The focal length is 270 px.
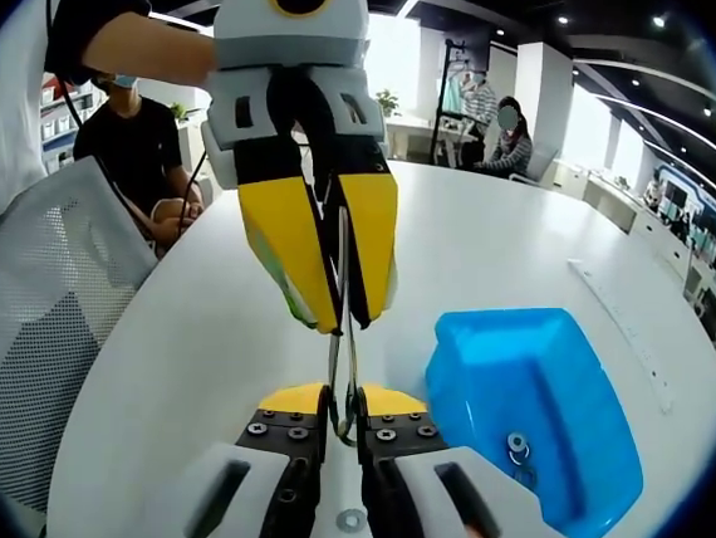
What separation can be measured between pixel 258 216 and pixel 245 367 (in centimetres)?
13.6

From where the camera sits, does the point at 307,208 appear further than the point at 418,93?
No

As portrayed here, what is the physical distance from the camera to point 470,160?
80.34 inches

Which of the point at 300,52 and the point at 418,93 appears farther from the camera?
the point at 418,93

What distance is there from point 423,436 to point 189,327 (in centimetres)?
19.5

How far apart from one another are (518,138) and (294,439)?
2.262 metres

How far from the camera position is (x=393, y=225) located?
0.268ft

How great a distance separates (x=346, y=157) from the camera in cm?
8.7

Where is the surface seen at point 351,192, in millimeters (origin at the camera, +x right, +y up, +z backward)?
(-2, 24, -81)

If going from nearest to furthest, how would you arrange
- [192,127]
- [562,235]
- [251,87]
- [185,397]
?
[251,87]
[185,397]
[562,235]
[192,127]

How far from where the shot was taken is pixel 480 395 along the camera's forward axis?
0.157 metres

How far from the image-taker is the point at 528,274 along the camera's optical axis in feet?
0.942

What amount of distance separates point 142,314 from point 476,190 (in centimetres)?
63.1

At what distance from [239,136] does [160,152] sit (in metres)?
0.963

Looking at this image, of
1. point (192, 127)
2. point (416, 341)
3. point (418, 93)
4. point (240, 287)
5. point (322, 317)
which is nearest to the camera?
point (322, 317)

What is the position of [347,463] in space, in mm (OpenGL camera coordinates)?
(-4, -109, -120)

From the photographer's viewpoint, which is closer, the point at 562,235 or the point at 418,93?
the point at 562,235

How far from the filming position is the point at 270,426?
7.1cm

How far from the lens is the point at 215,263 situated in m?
0.254

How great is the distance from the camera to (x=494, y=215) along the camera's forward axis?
430 millimetres

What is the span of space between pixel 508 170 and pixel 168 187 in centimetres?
215.0

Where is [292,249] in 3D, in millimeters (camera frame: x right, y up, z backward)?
(-18, 5, -69)

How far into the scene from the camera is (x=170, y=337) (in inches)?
6.69
